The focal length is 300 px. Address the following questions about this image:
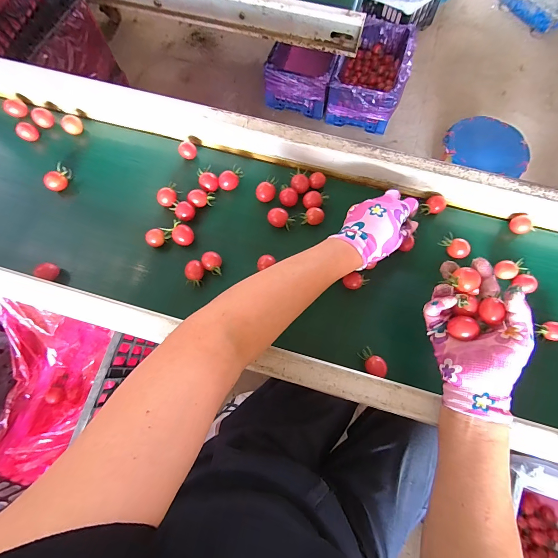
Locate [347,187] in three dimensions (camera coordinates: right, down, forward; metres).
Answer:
(0.116, -0.155, 0.506)

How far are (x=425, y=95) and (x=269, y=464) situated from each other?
1.422 metres

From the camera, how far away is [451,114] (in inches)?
46.34

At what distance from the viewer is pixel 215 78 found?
4.178 feet

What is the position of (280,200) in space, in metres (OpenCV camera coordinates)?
(0.002, -0.125, 0.479)

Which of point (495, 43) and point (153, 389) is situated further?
point (495, 43)

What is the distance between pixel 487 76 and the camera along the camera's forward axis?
1.320 meters

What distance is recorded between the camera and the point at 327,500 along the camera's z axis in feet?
1.425

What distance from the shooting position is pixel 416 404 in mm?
344

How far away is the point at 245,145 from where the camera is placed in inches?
19.43

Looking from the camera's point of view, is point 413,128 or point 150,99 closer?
point 150,99

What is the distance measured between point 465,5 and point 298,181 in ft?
5.593

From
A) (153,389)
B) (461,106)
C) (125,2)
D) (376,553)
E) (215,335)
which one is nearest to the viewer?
(153,389)

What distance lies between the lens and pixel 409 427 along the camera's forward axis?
49.6 cm

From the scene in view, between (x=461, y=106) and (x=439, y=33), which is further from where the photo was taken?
(x=439, y=33)

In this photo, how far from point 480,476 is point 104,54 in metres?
1.293

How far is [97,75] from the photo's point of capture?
3.012 ft

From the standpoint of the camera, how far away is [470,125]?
0.963m

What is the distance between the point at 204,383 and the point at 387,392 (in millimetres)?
228

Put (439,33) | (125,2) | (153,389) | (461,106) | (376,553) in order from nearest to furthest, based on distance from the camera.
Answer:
1. (153,389)
2. (376,553)
3. (125,2)
4. (461,106)
5. (439,33)

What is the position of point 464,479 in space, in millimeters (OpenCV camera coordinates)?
(183, 198, 295)

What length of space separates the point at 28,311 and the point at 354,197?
639 mm

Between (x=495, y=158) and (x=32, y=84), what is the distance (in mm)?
1186
